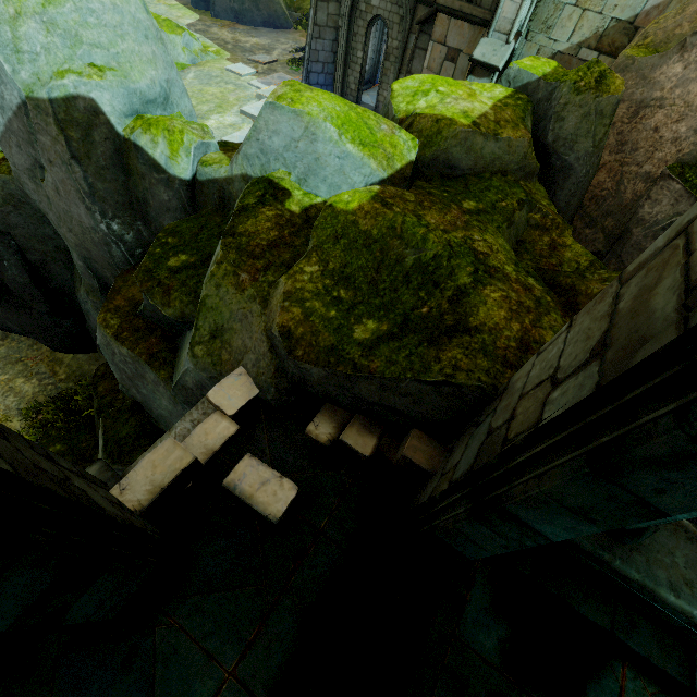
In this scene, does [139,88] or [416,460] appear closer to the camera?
[416,460]

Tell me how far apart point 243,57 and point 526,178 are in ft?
59.8

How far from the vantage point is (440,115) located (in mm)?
5363

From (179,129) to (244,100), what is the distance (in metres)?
11.6

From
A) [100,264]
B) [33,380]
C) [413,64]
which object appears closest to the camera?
[100,264]

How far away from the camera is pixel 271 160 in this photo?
4.71 metres

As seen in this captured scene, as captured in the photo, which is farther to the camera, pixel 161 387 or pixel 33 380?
pixel 33 380

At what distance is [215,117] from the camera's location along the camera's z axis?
12984 millimetres

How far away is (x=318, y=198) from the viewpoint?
15.4 feet

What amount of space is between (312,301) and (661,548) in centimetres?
339

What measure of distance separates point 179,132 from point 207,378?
145 inches

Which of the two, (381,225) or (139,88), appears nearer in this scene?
(381,225)

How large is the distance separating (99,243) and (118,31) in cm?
286

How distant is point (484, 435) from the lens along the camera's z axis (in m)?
2.42

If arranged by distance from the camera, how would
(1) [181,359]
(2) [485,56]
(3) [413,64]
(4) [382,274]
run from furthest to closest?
(3) [413,64]
(2) [485,56]
(1) [181,359]
(4) [382,274]

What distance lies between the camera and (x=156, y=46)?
514cm

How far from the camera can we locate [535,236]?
17.2 ft

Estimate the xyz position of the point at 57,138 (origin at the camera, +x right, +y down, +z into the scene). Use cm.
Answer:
(-379, -273, 453)

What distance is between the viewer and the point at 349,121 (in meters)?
4.52

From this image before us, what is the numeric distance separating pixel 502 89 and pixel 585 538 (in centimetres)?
730

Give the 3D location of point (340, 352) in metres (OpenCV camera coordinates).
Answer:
(-0.08, 0.04, 3.26)

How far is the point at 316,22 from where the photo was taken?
12.7m

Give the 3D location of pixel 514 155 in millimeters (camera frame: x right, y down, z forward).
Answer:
(2681, -3120, 5625)
